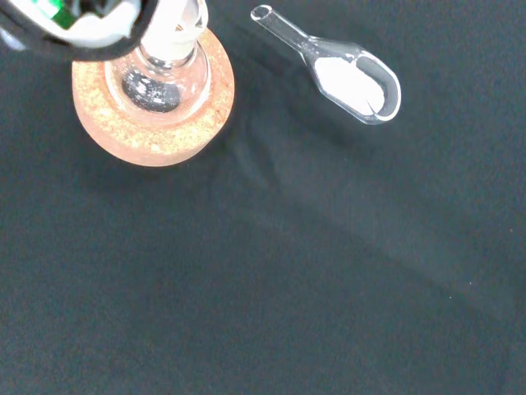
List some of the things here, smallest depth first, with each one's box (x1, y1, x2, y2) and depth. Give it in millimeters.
- clear glass flask: [105, 0, 210, 125], 234 mm
- round cork ring: [72, 29, 234, 167], 240 mm
- white powder: [315, 58, 385, 115], 310 mm
- clear glass scoop: [251, 5, 401, 124], 312 mm

